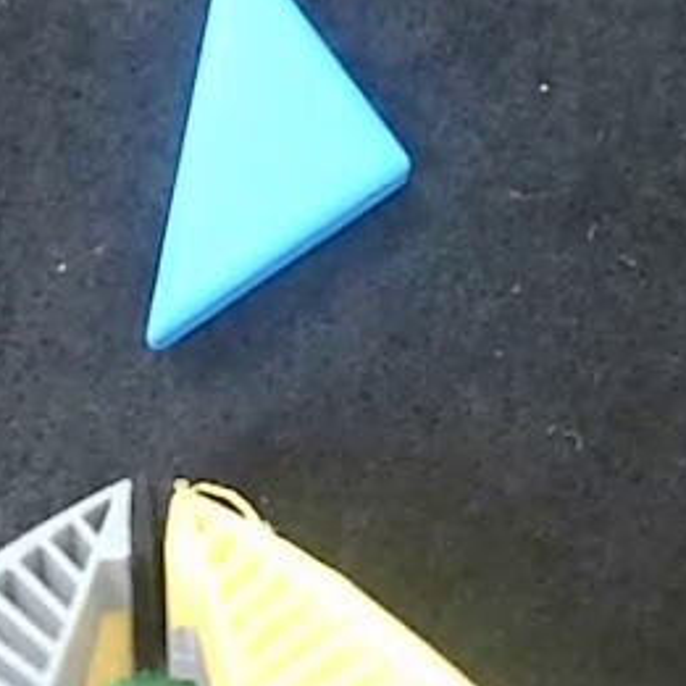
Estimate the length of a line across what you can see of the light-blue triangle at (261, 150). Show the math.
Actual span ≈ 2.4 cm
Edge pixels: (181, 135), (405, 179)
Apparent span = √((405 − 181)² + (179 − 135)²) = 228 px
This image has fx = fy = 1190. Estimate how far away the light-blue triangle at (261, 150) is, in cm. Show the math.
Depth = focal length × actual span ÷ apparent span = 1190 × 2.4 ÷ 228 = 12.5 cm
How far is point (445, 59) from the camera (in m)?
0.134
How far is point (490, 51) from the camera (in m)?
0.134
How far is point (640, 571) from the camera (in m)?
0.128
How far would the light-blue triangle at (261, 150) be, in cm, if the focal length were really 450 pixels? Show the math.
Depth = focal length × actual span ÷ apparent span = 450 × 2.4 ÷ 228 = 4.7 cm
